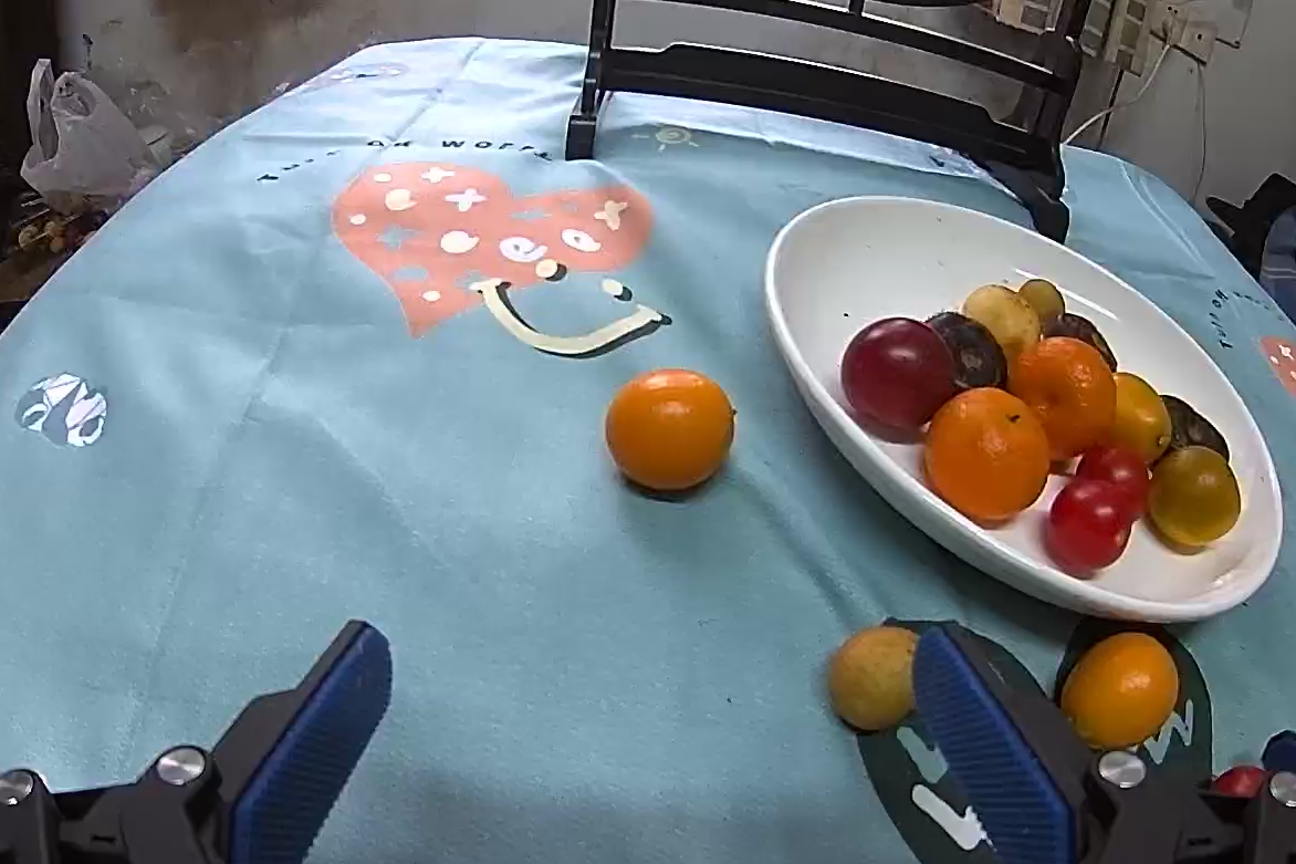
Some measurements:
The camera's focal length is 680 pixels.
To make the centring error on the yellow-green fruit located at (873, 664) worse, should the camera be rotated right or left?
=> left
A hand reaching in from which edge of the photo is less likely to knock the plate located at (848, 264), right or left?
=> left
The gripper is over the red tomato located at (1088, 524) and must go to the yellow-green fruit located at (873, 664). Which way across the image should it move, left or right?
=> left
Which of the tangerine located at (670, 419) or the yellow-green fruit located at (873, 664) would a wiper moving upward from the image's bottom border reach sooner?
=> the yellow-green fruit
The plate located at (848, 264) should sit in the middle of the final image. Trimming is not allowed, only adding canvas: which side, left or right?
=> right
